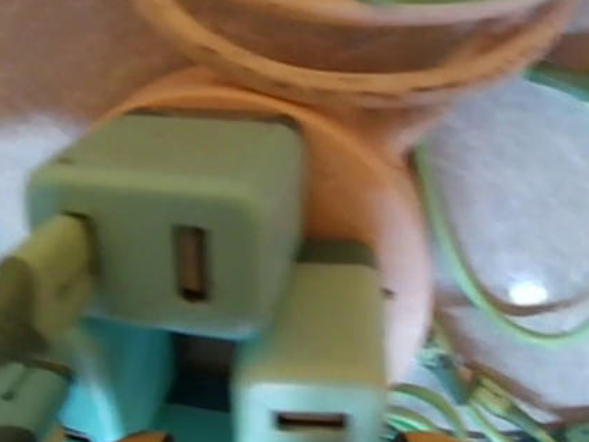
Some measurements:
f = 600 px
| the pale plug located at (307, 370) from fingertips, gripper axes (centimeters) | right by 0.1, up by 1.3 and forward by 0.4 |
